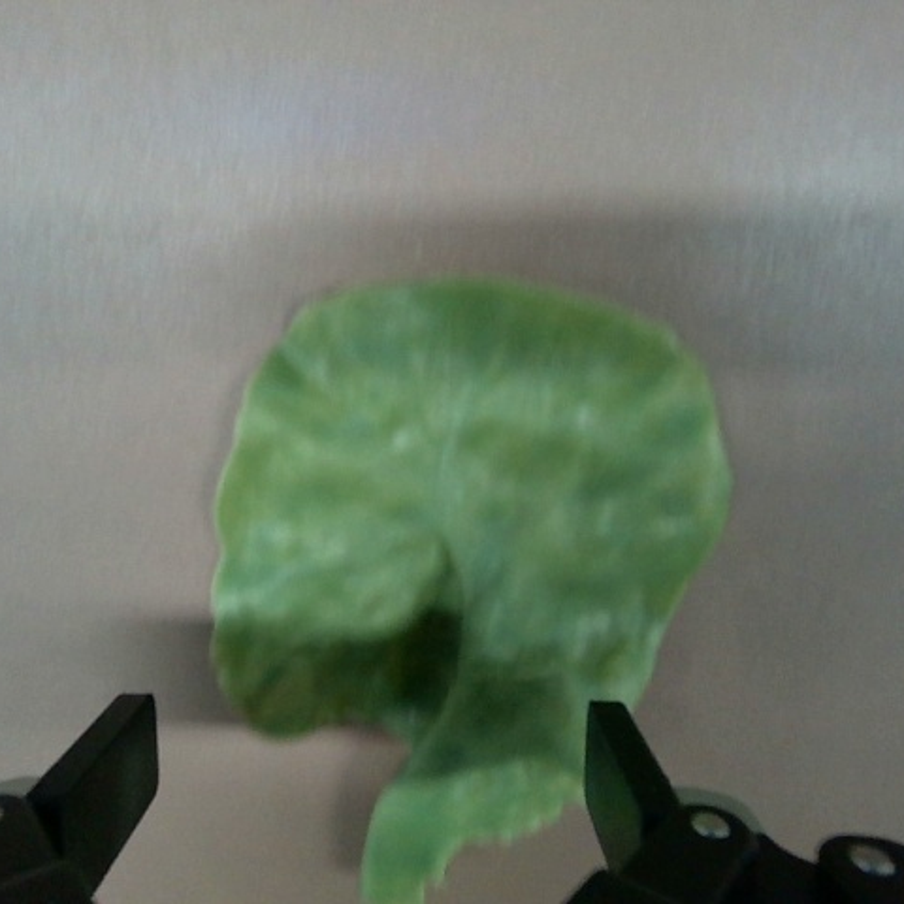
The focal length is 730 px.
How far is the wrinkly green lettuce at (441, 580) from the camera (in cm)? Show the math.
Physical size ≈ 10.5 cm
Endpoints: (221, 475), (649, 680)
Size in pixels = √((649 - 221)² + (680 - 475)²) = 475 px
Depth = focal length · physical size / size in pixels = 730 · 10.5 / 475 = 16.1 cm
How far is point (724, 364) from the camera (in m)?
0.148
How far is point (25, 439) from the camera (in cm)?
15.3
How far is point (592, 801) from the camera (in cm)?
14.5
